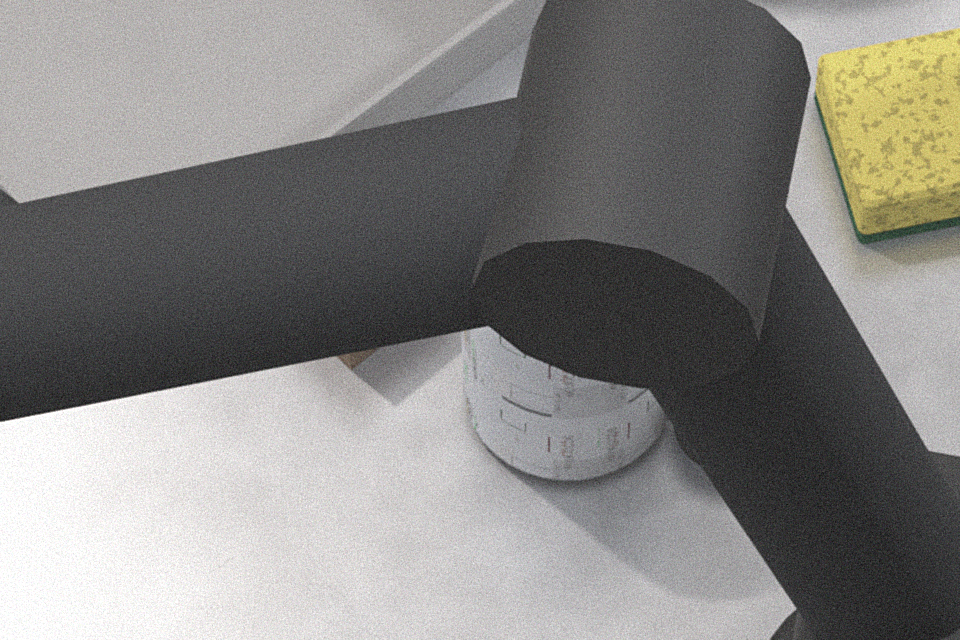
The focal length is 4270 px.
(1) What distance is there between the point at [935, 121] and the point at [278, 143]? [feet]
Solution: roughly 0.8 ft
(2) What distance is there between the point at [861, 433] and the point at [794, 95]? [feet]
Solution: roughly 0.4 ft
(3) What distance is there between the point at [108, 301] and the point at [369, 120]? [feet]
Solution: roughly 1.2 ft
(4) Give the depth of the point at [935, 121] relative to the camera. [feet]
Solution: 5.0 ft or so.
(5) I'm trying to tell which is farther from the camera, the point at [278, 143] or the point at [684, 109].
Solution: The point at [278, 143] is the more distant one.
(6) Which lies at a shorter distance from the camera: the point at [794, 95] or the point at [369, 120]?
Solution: The point at [794, 95], by the look of it.
